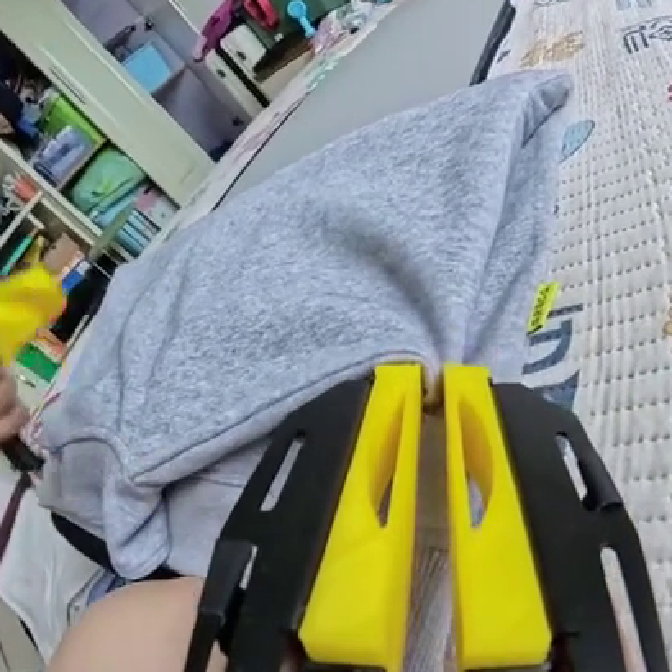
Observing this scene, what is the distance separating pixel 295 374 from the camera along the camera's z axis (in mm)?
292

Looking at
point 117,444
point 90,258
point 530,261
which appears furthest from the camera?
point 90,258

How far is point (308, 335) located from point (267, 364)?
34 mm

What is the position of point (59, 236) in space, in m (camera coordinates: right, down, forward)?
(-2.044, -0.746, 3.148)

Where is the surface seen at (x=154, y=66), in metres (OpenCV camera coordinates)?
(-1.513, -2.134, 3.330)

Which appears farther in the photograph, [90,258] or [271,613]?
[90,258]

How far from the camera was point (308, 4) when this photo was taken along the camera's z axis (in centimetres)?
243.2

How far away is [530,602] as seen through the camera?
0.188ft

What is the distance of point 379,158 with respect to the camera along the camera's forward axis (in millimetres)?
451

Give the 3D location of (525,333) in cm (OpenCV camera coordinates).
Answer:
(10.4, -0.3, 24.4)

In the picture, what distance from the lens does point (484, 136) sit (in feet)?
1.160

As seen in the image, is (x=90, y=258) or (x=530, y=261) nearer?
(x=530, y=261)

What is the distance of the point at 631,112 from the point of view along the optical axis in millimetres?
311

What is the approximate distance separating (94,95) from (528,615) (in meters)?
3.896

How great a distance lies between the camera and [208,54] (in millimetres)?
2841

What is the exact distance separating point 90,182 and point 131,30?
1321mm

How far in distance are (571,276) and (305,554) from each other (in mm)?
249

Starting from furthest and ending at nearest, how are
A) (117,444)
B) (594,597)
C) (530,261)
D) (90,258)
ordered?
(90,258) → (117,444) → (530,261) → (594,597)

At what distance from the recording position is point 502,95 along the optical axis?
369 mm

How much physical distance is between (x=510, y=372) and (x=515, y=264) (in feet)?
0.286

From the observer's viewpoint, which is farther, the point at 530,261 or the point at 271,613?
the point at 530,261

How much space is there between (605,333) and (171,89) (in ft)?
13.750

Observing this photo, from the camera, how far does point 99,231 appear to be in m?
3.150
